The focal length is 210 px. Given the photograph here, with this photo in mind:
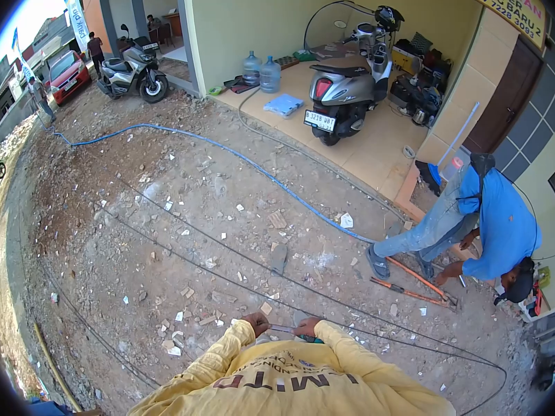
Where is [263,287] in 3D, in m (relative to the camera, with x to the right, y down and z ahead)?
(-0.094, 0.535, 1.373)

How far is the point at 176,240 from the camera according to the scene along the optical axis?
150.1cm

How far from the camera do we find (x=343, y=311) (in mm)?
1258

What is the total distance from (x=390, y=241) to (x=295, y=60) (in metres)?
3.02

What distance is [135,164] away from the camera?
190.4 cm

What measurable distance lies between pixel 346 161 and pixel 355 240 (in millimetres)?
749

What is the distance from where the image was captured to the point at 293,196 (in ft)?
5.49

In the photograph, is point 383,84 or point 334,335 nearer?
point 334,335

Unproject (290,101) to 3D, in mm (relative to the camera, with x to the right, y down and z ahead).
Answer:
(144, -1164, 2135)

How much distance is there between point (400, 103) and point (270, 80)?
168.7cm

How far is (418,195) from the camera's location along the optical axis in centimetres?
162.8

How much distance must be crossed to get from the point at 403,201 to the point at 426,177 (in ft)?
1.60

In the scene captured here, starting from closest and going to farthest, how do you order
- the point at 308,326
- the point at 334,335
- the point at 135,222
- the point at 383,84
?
the point at 334,335 < the point at 308,326 < the point at 135,222 < the point at 383,84

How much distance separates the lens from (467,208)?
2.310 ft

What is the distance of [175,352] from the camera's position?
3.503ft

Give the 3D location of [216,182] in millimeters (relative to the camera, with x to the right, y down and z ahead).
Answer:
(-529, -218, 1786)

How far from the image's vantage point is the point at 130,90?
2309 millimetres

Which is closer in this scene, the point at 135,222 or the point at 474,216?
the point at 474,216

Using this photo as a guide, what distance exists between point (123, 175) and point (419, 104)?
3536 mm

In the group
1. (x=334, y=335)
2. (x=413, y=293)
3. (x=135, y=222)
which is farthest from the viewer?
(x=135, y=222)

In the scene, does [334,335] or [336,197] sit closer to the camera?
[334,335]

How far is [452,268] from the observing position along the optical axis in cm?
100.0

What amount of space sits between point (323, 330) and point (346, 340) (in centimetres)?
8.1
